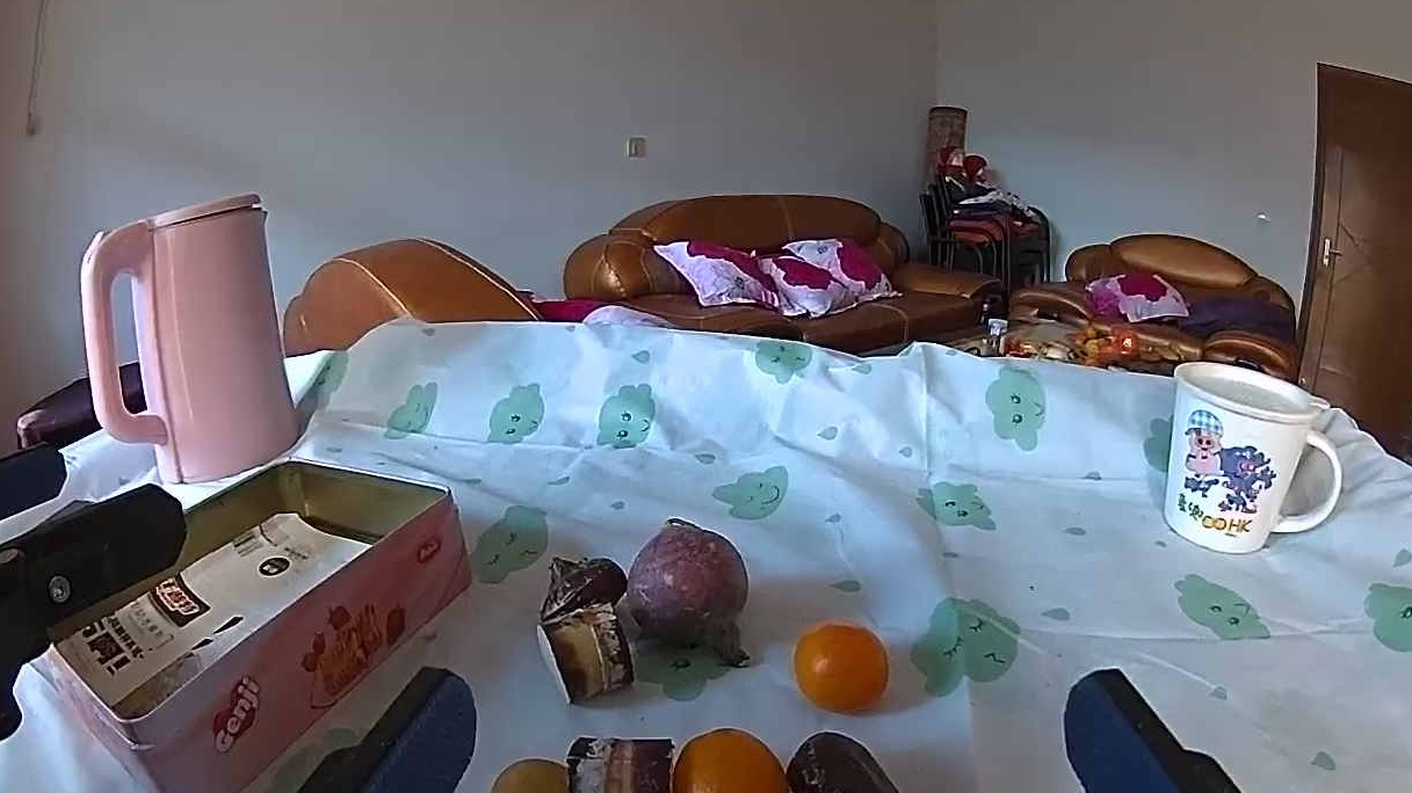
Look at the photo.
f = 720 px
- If the photo were cut vertically halfway between the white cartoon mug at pixel column 1239, row 427 and the purple fruit at pixel column 686, row 594, would the purple fruit at pixel column 686, row 594 be on the right or left piece?
= left
- Reading the image from its right edge, does the white cartoon mug at pixel column 1239, row 427 come later than the purple fruit at pixel column 686, row 594?
= no
